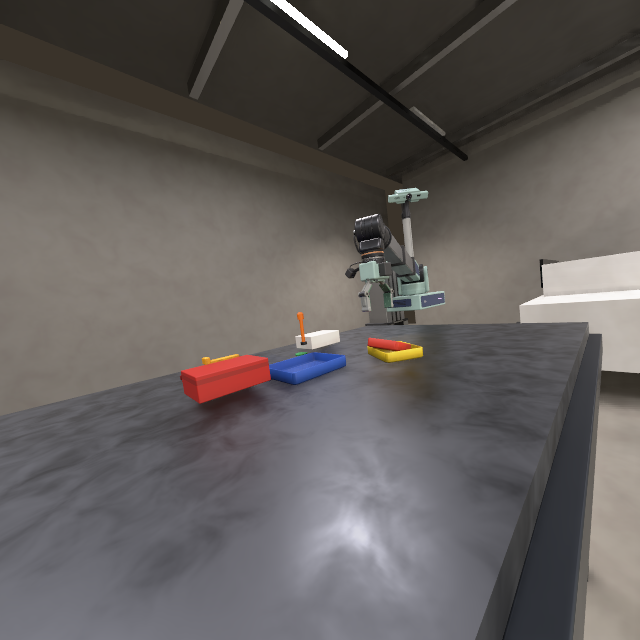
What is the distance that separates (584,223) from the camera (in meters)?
4.999

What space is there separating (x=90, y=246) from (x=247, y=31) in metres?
3.499

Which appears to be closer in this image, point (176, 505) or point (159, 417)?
point (176, 505)

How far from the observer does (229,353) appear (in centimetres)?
506.6

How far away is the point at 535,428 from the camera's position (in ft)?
1.015

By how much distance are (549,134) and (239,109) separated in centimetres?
600.1

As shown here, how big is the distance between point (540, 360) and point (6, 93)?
5959 mm

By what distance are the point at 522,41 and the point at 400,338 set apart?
552.7 centimetres

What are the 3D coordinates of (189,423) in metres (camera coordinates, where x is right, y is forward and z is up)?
(-0.226, 0.449, -0.179)

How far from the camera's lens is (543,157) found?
17.372 ft

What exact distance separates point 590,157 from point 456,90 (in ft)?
9.366

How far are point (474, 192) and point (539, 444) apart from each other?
25.083 feet

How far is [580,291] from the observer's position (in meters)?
2.732

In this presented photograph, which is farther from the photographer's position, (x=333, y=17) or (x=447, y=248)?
(x=447, y=248)

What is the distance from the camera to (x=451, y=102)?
4780 millimetres

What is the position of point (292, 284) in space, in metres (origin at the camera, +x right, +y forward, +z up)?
(-0.650, 6.123, 0.839)

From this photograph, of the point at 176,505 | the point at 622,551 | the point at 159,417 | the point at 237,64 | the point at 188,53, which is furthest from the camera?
the point at 237,64

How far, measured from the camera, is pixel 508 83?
4.486 m

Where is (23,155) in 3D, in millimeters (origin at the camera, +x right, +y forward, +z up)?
(-3826, 3344, 2122)

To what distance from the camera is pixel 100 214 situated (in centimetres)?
383.6

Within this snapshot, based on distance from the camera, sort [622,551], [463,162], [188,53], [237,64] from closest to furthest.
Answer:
1. [622,551]
2. [188,53]
3. [237,64]
4. [463,162]

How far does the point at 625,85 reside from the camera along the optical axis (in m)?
4.428

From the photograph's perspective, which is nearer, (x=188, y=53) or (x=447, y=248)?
(x=188, y=53)
